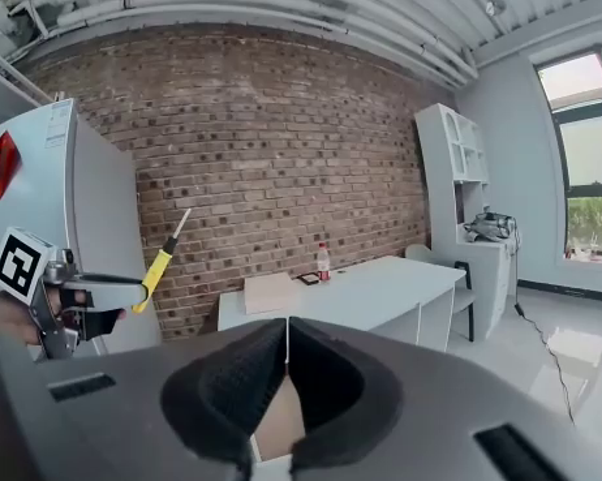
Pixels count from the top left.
<question>The spot at (245,42) is how far from the camera?</question>
<answer>0.915 m</answer>
<question>Find the depth of the spot at (347,274).</question>
<answer>1.183 m</answer>
<question>Tell me how far into the scene the spot at (211,329) sits, measured from the camera.</question>
<answer>1.031 m</answer>
<question>Where along the depth axis is the spot at (361,287), counting from the camera?</question>
<answer>0.972 m</answer>
<question>Estimate how far from the lens the spot at (438,116) is.</question>
<answer>1.271 m</answer>
